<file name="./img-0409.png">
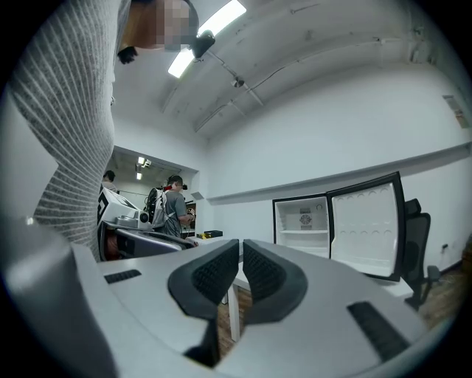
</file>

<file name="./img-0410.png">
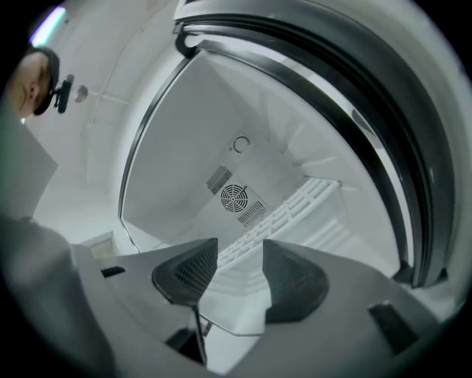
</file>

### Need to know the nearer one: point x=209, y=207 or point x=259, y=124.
point x=259, y=124

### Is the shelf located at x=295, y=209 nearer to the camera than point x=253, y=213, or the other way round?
shelf located at x=295, y=209

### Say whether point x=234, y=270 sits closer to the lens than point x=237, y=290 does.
nope

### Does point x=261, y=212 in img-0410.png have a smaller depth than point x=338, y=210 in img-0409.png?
yep

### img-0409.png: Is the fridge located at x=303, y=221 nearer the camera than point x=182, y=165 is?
yep

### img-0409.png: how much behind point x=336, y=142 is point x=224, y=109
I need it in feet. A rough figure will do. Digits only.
4

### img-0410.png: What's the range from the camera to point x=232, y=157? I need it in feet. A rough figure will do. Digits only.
1

